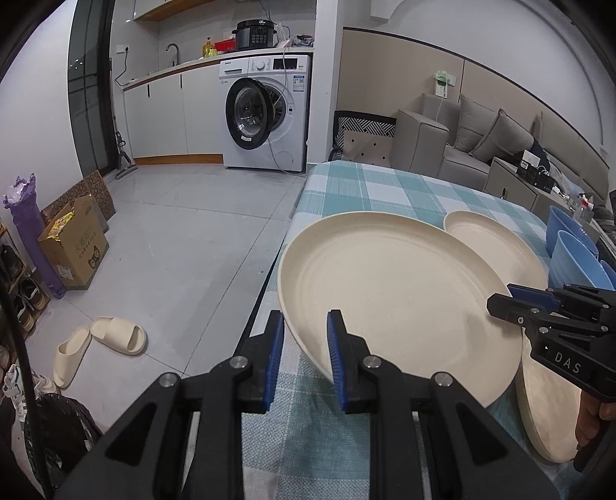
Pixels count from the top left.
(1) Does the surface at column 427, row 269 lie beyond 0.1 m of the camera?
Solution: Yes.
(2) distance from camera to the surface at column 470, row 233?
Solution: The range from the camera to the surface at column 470, row 233 is 0.310 m.
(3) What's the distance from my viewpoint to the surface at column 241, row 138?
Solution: The scene depth at the surface at column 241, row 138 is 1.364 m.
